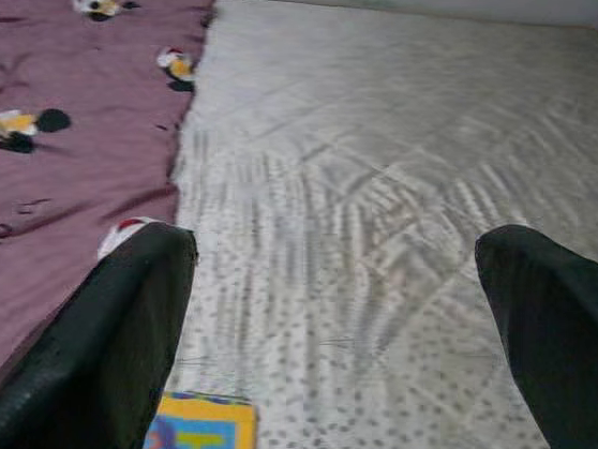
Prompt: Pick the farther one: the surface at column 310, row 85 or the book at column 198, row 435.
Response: The surface at column 310, row 85.

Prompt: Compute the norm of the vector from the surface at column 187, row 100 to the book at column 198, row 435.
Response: 55.6 centimetres.

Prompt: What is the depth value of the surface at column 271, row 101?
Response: 78.8 centimetres.

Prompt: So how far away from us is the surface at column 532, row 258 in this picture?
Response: 8.1 centimetres.

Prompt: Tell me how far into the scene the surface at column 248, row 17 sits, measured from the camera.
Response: 106.2 centimetres.

